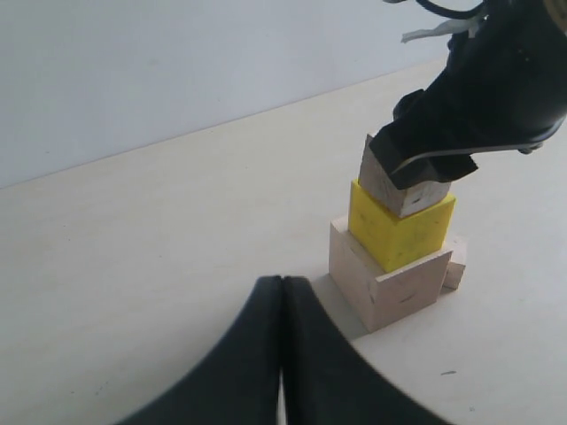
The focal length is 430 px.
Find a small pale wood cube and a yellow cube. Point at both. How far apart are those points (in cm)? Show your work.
Small pale wood cube: pixel (383, 297), depth ≈ 38.2 cm
Yellow cube: pixel (396, 241), depth ≈ 34.3 cm
Offset across the image ≈ 5.3 cm
Depth offset = 38.2 - 34.3 = 3.9 cm
Distance = sqrt(offset across the image^2 + depth offset^2) = sqrt(5.3^2 + 3.9^2) = 6.6 cm
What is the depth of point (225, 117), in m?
0.699
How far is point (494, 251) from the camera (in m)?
0.481
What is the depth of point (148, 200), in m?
0.573
